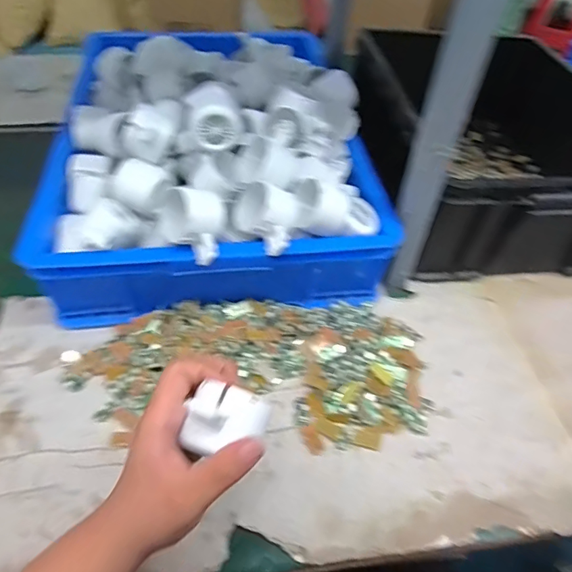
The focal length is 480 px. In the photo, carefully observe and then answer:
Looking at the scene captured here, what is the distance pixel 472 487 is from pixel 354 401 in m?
0.140

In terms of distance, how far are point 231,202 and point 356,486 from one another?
1.070ft

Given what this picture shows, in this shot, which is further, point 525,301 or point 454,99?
point 525,301

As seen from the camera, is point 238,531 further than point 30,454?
No

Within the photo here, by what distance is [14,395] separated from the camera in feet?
1.709

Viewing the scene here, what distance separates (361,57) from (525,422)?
0.624m

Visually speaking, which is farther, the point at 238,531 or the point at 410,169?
the point at 410,169

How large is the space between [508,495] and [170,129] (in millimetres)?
526

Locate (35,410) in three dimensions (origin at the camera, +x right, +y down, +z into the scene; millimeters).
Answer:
(-269, 134, 511)

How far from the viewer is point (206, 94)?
0.580 m

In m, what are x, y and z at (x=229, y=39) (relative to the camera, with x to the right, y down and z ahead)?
(-0.101, -0.439, 0.848)

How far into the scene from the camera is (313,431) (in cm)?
50.2

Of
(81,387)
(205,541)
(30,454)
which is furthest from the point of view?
(81,387)

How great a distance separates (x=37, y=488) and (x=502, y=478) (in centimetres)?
45.9

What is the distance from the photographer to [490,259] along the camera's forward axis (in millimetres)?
643

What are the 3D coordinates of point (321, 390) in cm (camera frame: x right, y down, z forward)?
(3.9, 11.6, 52.9)

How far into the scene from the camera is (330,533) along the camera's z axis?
0.437 m

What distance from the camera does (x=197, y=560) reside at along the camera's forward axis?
414 millimetres

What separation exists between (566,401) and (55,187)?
0.659m

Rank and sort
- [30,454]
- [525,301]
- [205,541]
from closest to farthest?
1. [205,541]
2. [30,454]
3. [525,301]

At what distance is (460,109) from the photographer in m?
0.455

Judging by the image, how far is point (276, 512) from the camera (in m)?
0.446

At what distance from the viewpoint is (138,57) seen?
67.5 cm
